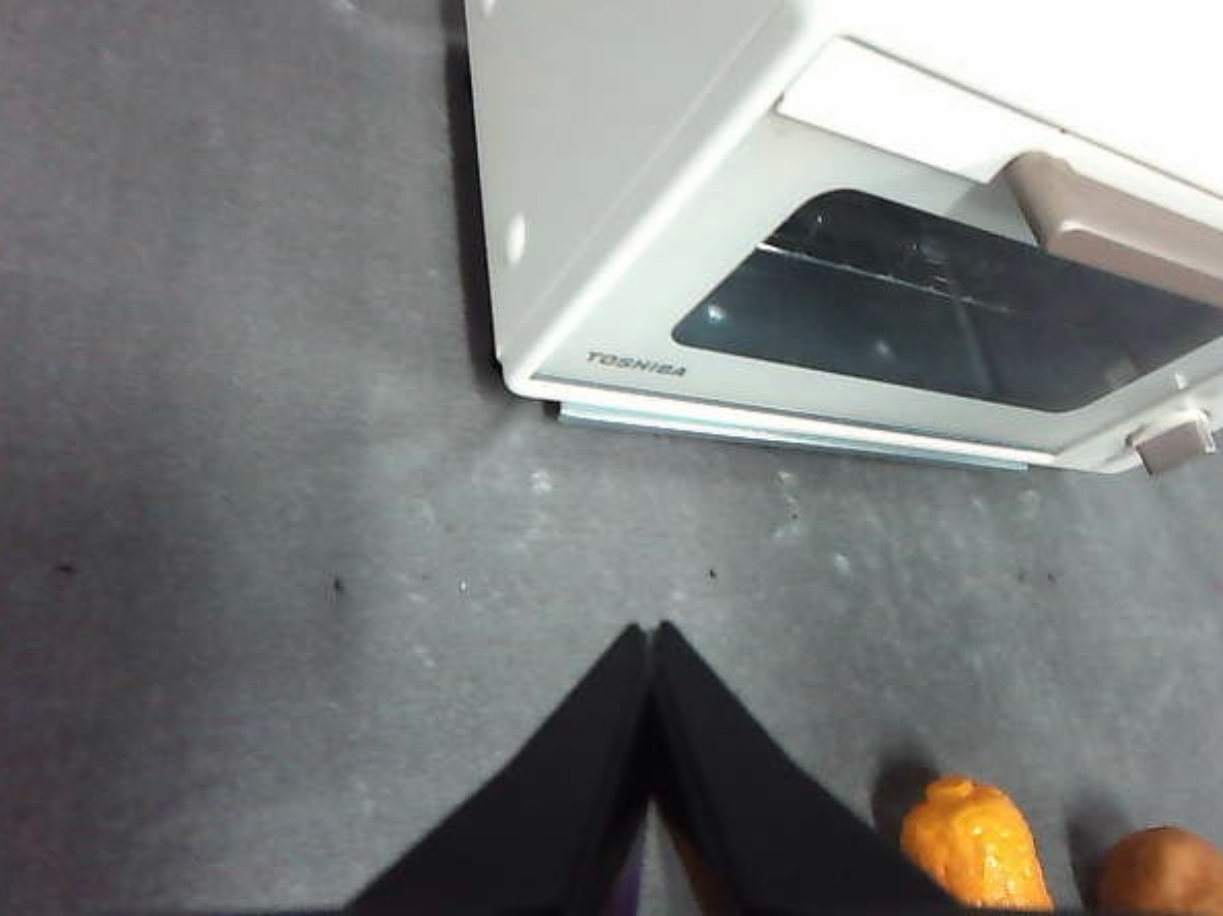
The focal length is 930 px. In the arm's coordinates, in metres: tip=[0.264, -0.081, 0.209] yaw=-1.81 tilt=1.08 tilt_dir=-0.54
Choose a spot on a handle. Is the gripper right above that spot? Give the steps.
Handle: pixel (1092, 225)
Spot straight below the gripper: (323, 898)
Gap right in the picture ≈ 0.126 m
Gap up in the picture ≈ 0.140 m
Picture right, in the arm's axes = (cos(yaw), sin(yaw)) = (cos(-1.81), sin(-1.81)) = (-0.237, -0.972)
Picture up, in the arm's axes = (-sin(yaw), cos(yaw)) = (0.972, -0.237)
Move = gap right * picture right + gap up * picture up = 0.126 * (-0.237, -0.972) + 0.140 * (0.972, -0.237) = (0.106, -0.156) m
New position = tip + move = (0.264, -0.081) + (0.106, -0.156) = (0.370, -0.237) m
Length of the move = sqrt(0.106^2 + (-0.156)^2) = 0.189 m
Lined up (within 0.02 m)? 0.189 >= 0.02, so no
